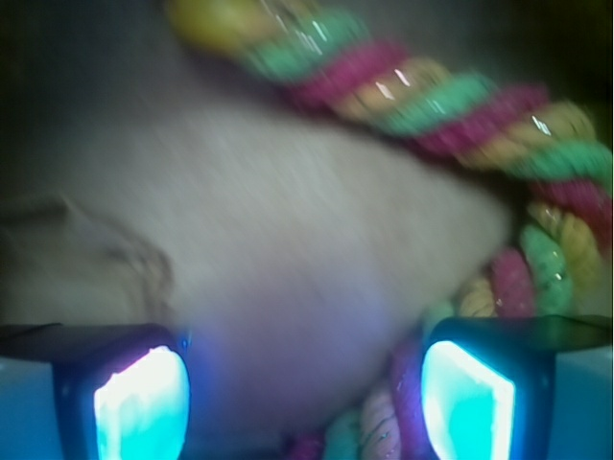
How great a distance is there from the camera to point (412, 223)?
7.6cm

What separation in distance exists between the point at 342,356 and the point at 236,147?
5.4 cm

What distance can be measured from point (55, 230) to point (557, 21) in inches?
5.58

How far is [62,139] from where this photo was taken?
7.0 centimetres

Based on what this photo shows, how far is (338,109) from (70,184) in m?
0.063

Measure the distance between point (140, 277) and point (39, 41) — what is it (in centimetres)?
5.9

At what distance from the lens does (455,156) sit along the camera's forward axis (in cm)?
8.0

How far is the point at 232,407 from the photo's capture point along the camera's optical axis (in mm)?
67

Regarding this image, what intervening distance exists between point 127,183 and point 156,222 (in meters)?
0.012

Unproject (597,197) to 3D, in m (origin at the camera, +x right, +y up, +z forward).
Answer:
(0.068, 0.008, 0.064)

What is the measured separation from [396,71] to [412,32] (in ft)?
0.068

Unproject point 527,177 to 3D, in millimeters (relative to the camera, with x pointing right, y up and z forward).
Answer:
(54, 13, 69)

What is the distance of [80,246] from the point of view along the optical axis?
6.8cm

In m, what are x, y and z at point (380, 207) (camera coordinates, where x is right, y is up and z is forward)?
(0.021, 0.007, 0.076)

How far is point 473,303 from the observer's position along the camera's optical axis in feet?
0.237

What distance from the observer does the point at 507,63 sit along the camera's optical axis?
0.081 metres

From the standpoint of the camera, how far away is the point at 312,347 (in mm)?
70

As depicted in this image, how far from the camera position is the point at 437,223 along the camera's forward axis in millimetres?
77
